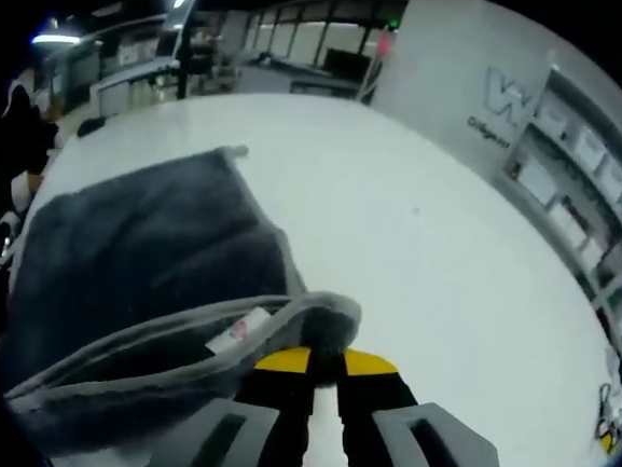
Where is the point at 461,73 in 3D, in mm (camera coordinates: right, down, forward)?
(1540, -1707, 1549)

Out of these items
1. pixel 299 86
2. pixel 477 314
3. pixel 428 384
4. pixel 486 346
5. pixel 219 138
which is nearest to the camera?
pixel 428 384

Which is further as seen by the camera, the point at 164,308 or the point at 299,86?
the point at 299,86

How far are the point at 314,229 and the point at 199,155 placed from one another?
19.2cm

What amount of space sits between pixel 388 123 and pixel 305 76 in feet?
5.233

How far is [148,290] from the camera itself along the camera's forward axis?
0.132 meters

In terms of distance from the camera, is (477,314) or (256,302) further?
(477,314)

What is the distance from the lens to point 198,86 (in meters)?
3.084

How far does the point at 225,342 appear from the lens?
9.0 centimetres

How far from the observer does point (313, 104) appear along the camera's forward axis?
698 millimetres

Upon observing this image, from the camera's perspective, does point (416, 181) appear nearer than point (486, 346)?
No

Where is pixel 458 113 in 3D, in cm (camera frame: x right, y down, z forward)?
(153.3, -129.3, 179.5)

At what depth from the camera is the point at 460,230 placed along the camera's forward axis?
32.3 centimetres

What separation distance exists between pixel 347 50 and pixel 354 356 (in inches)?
168.41

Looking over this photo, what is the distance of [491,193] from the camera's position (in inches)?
22.16

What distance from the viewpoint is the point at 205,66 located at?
3235 millimetres

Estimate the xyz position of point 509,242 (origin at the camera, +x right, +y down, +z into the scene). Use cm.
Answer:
(43.3, 1.3, 36.0)

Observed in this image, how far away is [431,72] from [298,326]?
2.772m

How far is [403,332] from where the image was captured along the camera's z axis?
17.4 cm

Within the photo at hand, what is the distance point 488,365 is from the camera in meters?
0.155

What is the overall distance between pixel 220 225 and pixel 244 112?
435 mm

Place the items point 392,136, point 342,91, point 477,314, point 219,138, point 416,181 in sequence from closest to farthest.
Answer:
1. point 477,314
2. point 219,138
3. point 416,181
4. point 392,136
5. point 342,91

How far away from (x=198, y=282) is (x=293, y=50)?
5321mm
